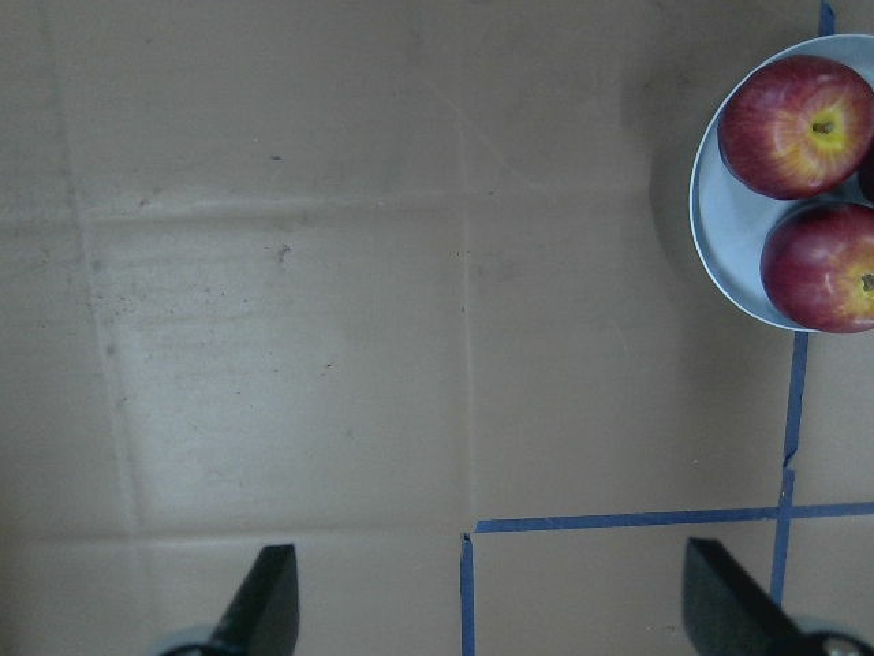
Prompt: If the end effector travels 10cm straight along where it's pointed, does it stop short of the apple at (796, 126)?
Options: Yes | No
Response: Yes

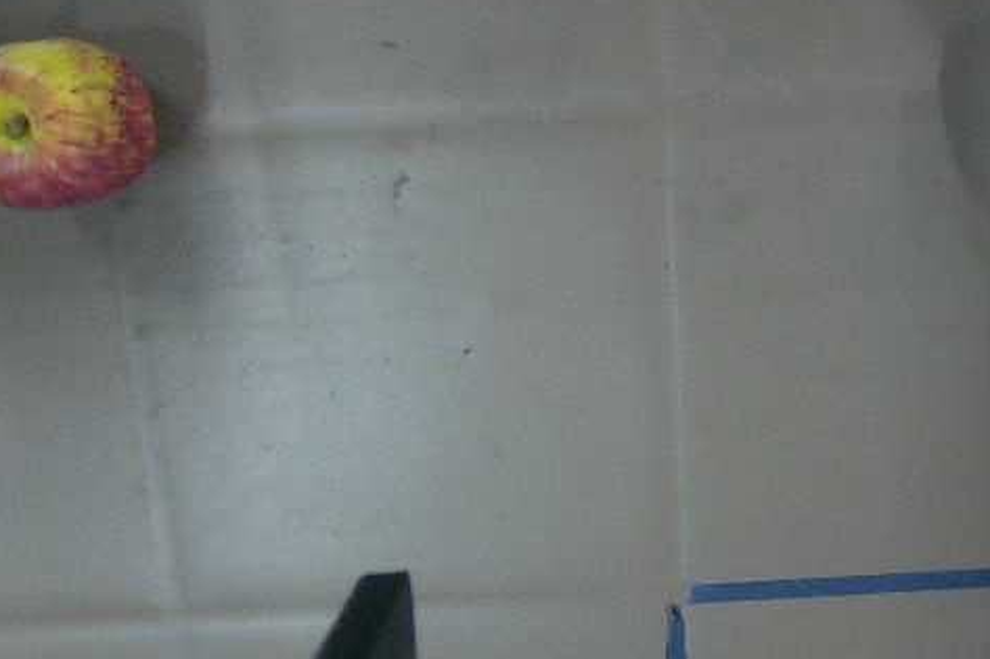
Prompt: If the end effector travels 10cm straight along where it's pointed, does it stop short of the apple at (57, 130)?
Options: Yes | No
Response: Yes

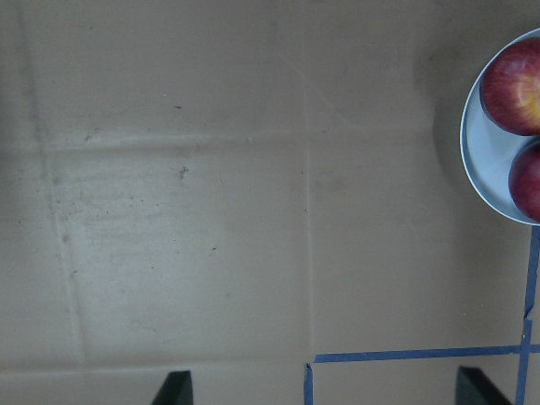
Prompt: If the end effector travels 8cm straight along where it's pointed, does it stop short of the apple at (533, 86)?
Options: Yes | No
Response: Yes

